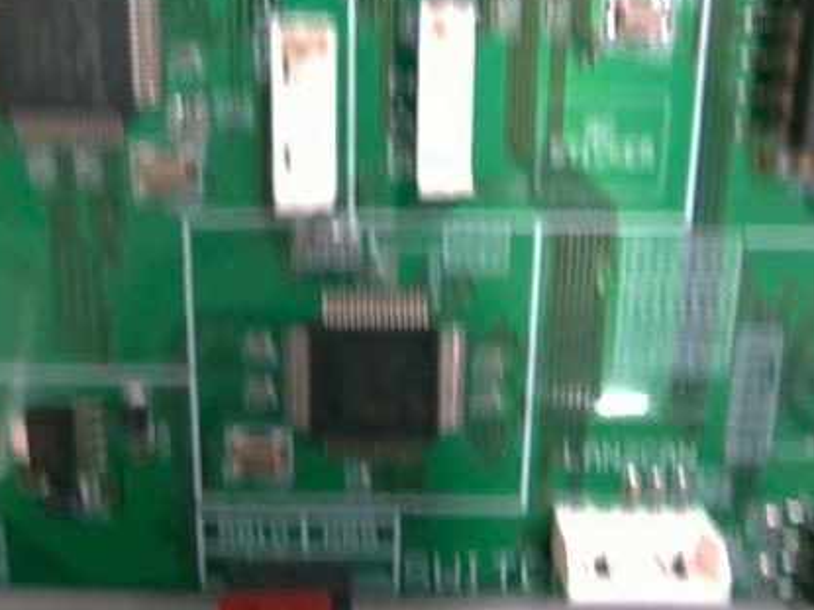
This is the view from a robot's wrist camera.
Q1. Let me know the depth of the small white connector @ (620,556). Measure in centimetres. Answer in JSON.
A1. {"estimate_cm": 5.9}

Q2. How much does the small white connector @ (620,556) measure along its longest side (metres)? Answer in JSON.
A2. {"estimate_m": 0.013}

